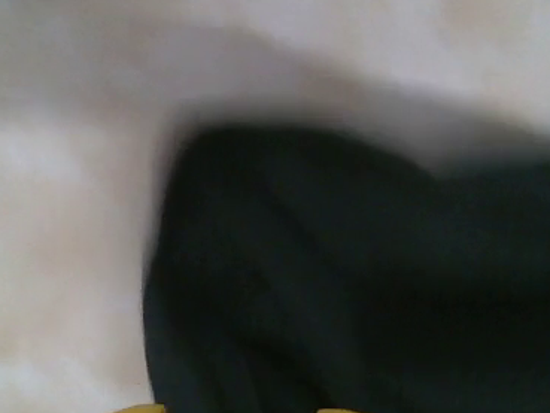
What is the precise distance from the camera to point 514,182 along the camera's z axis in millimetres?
188

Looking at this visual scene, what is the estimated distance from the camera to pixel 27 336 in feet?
0.57

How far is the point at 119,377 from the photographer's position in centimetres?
17.8

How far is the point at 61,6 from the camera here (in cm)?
17.0

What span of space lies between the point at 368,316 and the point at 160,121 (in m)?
0.09

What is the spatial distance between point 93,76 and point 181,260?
6.1 centimetres

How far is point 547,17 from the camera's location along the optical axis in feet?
0.61

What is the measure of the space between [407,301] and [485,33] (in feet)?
0.28

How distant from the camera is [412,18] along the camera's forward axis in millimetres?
182

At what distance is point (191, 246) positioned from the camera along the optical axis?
0.586 ft

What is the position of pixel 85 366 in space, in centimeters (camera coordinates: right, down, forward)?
(-5.9, 4.9, 17.7)

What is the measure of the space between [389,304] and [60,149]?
11.3 centimetres

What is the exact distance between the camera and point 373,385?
18.4cm

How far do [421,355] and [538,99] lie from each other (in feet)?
0.29

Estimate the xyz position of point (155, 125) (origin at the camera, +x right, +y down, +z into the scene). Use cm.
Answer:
(-3.6, -2.4, 17.5)

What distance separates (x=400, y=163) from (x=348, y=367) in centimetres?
6.6

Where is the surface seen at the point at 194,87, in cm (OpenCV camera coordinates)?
(-2.4, -3.6, 17.6)

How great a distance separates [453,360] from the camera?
18.7 cm
